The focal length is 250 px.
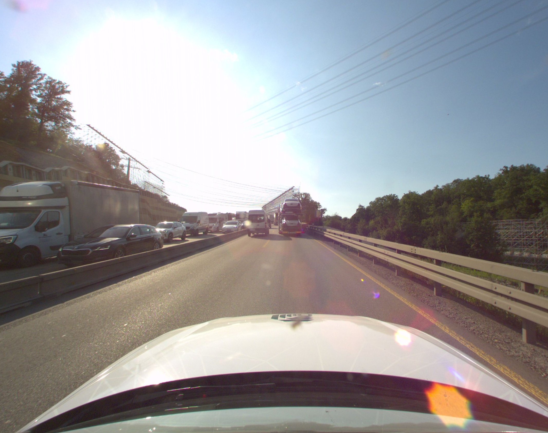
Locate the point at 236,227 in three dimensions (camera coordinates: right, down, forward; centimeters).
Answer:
(-462, 135, 3154)

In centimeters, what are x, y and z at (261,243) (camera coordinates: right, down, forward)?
(-83, 182, 1720)

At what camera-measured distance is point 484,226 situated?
59.4 m

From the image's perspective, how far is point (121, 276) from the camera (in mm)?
7241

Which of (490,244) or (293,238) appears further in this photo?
(490,244)

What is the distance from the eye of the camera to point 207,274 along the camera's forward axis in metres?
7.41

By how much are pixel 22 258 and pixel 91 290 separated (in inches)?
218

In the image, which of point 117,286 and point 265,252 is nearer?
point 117,286

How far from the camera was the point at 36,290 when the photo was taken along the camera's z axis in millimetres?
5114

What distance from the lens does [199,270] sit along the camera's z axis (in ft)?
26.0

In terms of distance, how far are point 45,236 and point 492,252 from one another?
82.9 metres

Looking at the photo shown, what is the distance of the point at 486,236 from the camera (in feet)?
204

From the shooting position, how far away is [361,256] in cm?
1059

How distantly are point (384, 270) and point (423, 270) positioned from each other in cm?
252

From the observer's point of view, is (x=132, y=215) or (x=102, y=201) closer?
(x=102, y=201)

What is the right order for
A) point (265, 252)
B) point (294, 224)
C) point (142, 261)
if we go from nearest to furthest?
point (142, 261) → point (265, 252) → point (294, 224)

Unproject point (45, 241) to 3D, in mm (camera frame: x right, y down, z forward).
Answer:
(-8511, 920, 9874)

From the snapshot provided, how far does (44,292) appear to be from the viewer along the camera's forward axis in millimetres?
5240

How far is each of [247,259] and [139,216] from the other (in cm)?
942

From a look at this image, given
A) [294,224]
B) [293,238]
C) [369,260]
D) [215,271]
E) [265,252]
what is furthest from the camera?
[294,224]

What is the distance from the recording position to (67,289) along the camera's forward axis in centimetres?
572

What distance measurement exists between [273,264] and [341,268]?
236 centimetres

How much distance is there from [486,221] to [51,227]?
267ft
